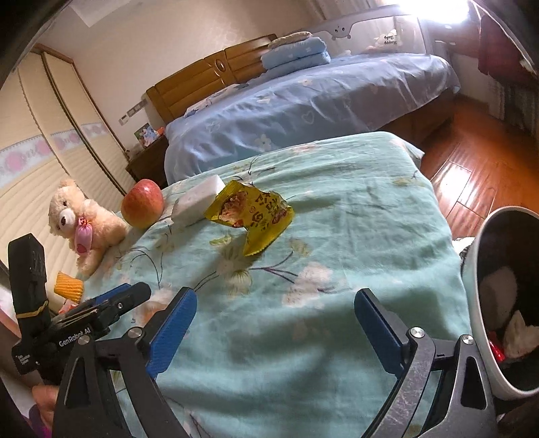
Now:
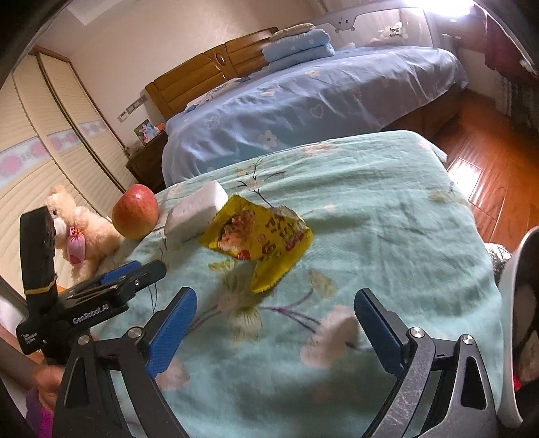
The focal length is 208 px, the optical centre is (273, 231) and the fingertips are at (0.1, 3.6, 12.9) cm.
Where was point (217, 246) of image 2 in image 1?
[218, 218]
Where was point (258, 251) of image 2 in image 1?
[250, 219]
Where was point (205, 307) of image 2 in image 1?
[205, 274]
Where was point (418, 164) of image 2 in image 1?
[386, 158]
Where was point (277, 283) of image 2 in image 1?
[265, 249]
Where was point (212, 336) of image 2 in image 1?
[210, 295]
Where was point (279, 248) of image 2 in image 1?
[265, 219]
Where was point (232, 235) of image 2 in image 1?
[230, 209]
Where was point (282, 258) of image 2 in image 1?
[269, 230]
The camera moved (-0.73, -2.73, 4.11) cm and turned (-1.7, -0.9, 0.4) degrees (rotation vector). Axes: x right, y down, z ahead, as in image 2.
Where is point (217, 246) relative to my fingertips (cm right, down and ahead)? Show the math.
In image 1: (218, 218)
Lens distortion: small
With the camera's turn undone = (218, 218) rotated by (1.7, 0.9, -0.4) degrees = (221, 212)
Parallax in y = 212 − 246 = -34 px
Pixels from centre = 212 − 231 = -19 px
Depth = (focal length × move down − pixels from centre × move ahead) / parallax = (208 × (-2.73) − (-19) × 4.11) / (-34) = (-567.84 − (-78.09)) / (-34) = -489.75 / (-34) = 14.4 cm
Right of the camera = (x − centre x) × depth / focal length = (217 − 273) × 14.4 / 208 = -3.9 cm
Down from the camera = (y − centre y) × depth / focal length = (246 − 231) × 14.4 / 208 = 1.0 cm
Offset = (right, down, depth) − fingertips = (-3.9, 1.0, 14.4) − (0.1, 3.6, 12.9) = (-4.0, -2.6, 1.5) cm
Would closing now pinch that exact spot? no
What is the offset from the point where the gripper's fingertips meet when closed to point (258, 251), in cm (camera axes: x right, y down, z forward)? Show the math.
In image 1: (250, 219)
Lens distortion: small
With the camera's turn undone = (250, 219) rotated by (1.7, 0.9, -0.4) degrees = (253, 213)
Parallax in y = 213 − 251 = -38 px
Pixels from centre = 213 − 231 = -18 px
Depth = (focal length × move down − pixels from centre × move ahead) / parallax = (208 × (-2.73) − (-18) × 4.11) / (-38) = (-567.84 − (-73.98)) / (-38) = -493.86 / (-38) = 13.0 cm
Right of the camera = (x − centre x) × depth / focal length = (258 − 273) × 13.0 / 208 = -0.9 cm
Down from the camera = (y − centre y) × depth / focal length = (251 − 231) × 13.0 / 208 = 1.2 cm
Offset = (right, down, depth) − fingertips = (-0.9, 1.2, 13.0) − (0.1, 3.6, 12.9) = (-1.0, -2.4, 0.1) cm
Would closing now pinch that exact spot? no
